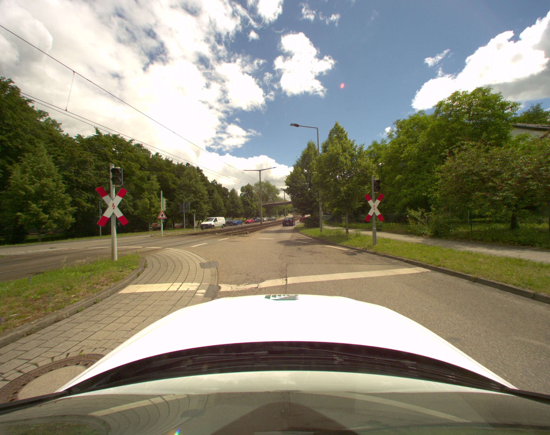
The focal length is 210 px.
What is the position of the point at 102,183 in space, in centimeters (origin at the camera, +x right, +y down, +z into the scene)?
(-2203, -408, 2570)

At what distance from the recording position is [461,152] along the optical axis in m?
9.48

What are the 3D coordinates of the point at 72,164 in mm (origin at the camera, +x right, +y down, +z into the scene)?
(-22244, -5457, 22168)

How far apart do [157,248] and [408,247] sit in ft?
38.3

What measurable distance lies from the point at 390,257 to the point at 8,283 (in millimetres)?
10588

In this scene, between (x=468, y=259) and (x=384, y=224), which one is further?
(x=384, y=224)

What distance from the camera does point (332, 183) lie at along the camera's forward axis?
12588 mm

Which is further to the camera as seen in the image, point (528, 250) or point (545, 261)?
point (528, 250)

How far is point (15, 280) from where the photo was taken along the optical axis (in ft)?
17.0

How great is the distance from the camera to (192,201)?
35529 mm

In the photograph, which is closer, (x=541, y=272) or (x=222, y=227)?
(x=541, y=272)

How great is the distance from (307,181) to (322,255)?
47.8 feet

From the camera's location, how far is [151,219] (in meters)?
26.8

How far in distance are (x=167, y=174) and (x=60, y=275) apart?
3645cm

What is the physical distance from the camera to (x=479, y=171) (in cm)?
906

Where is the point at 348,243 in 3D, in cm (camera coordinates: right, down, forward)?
(348, 135, 1033)

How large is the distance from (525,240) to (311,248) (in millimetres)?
7667

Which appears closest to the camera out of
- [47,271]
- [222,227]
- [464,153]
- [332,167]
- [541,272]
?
[541,272]

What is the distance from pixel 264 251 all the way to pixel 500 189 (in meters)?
9.99

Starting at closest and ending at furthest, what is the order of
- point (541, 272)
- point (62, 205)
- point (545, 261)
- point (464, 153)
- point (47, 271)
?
point (541, 272), point (545, 261), point (47, 271), point (464, 153), point (62, 205)

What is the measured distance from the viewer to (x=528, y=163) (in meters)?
7.91

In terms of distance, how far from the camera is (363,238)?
410 inches

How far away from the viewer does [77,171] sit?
74.3 ft
